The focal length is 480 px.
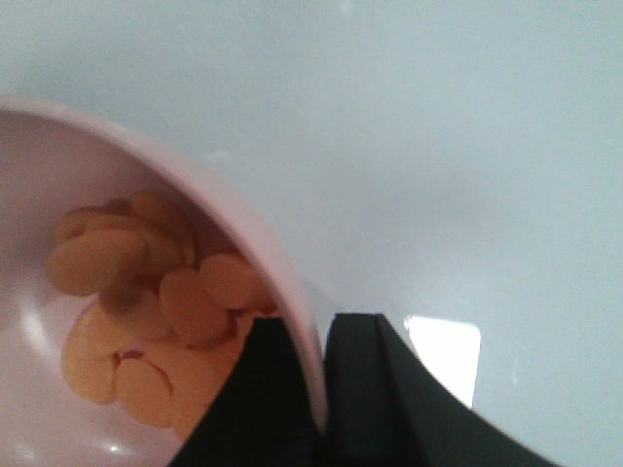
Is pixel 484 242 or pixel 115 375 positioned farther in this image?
pixel 484 242

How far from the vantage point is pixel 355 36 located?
7.89 inches

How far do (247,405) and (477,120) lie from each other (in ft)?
0.535

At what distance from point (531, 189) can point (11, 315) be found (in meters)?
0.199

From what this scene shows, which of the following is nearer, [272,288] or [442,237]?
[272,288]

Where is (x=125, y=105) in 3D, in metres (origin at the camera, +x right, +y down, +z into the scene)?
(-0.081, -0.050, 0.205)

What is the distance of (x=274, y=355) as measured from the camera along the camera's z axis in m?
0.094

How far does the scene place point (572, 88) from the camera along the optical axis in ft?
0.654

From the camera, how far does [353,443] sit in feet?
0.246

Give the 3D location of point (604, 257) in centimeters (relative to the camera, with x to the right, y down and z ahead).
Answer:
(12.1, 1.4, 20.1)

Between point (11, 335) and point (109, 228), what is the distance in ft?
0.162

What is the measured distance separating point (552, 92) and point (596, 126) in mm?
23

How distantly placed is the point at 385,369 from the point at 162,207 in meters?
0.087

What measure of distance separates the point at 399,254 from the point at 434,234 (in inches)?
0.68

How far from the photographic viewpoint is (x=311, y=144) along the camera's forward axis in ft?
0.655

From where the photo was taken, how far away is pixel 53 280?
140 mm

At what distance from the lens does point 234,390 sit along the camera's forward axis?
3.27 inches

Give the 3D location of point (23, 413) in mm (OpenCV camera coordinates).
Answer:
(-89, 58, 147)

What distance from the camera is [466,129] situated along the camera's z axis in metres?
0.202

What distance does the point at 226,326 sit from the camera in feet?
0.474
